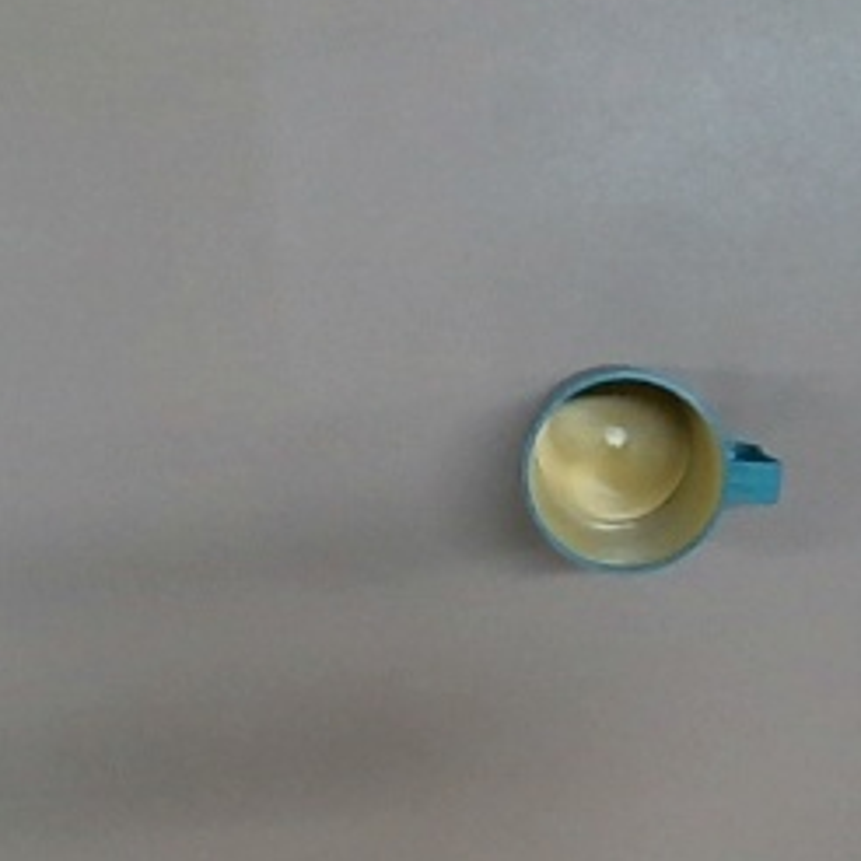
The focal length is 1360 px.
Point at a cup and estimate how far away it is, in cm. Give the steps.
Position in the image: (631, 470)
Opposite edges: (543, 404), (705, 537)
Size in pixels = sqrt((705 - 543)**2 + (537 - 404)**2) = 210 px
Actual size ~ 9.6 cm
Depth = focal length * actual size / size in pixels = 1360 * 9.6 / 210 = 62.2 cm
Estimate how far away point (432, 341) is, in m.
0.628
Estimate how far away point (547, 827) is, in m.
0.675
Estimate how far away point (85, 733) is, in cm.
67.4
